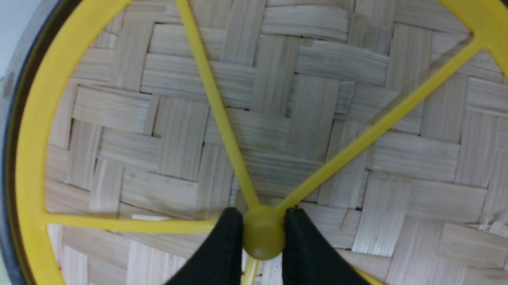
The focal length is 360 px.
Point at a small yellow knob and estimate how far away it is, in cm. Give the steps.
Pixel: (263, 227)
Edge pixels: (263, 205), (263, 260)
Size in the image = 260 - 205 = 55 px
Physical size ≈ 1.8 cm
Depth = focal length × physical size / size in the image = 360 × 1.8 / 55 = 11.8 cm
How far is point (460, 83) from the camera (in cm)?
12.8
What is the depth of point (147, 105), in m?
0.137
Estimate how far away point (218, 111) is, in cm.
13.1
